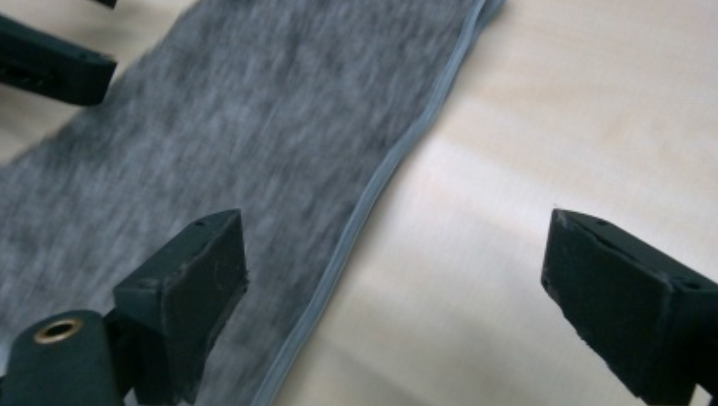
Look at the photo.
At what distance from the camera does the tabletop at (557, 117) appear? ~160mm
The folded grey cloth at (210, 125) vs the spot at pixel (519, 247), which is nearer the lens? the spot at pixel (519, 247)
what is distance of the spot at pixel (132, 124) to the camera ~172mm
